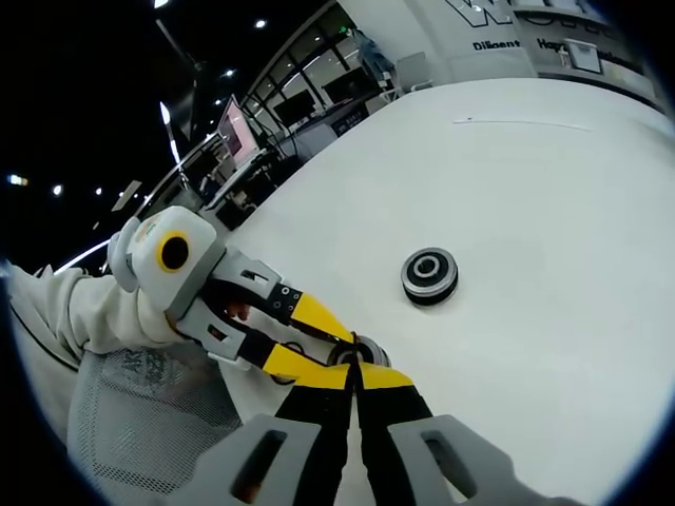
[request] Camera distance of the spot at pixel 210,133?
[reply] 4085 millimetres.
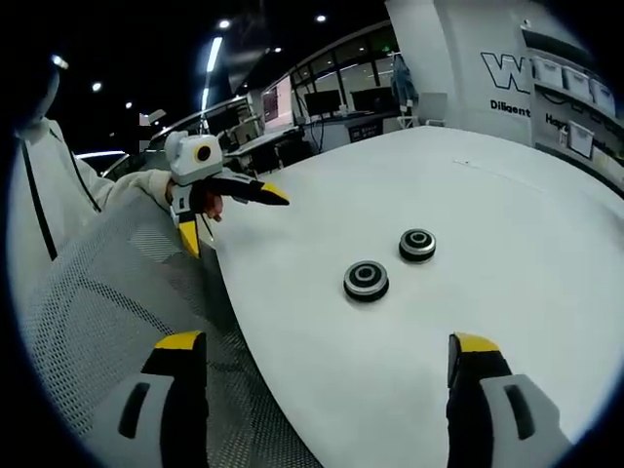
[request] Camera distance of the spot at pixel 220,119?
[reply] 2878 millimetres.
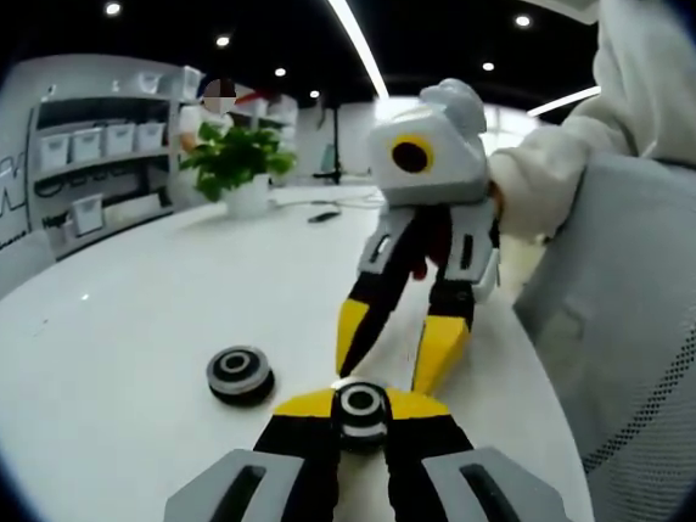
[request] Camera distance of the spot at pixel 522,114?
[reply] 3873 millimetres.
